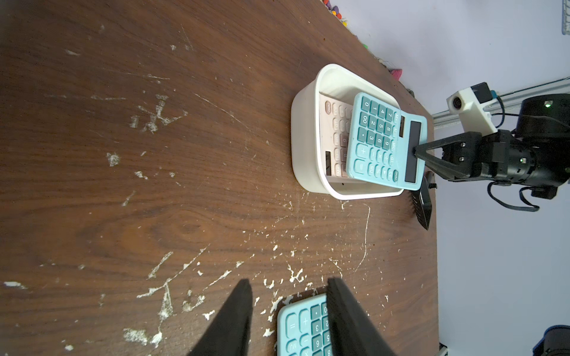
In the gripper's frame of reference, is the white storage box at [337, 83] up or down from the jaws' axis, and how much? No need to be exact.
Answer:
7 cm up
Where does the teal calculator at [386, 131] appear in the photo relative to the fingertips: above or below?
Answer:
above
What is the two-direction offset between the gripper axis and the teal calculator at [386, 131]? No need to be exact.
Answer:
15 cm right, 1 cm up
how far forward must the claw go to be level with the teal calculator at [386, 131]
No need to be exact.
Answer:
around 24 cm
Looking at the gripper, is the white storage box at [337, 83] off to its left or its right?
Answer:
right
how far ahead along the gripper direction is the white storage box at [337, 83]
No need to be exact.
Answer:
around 25 cm
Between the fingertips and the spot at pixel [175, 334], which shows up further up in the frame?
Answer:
the fingertips
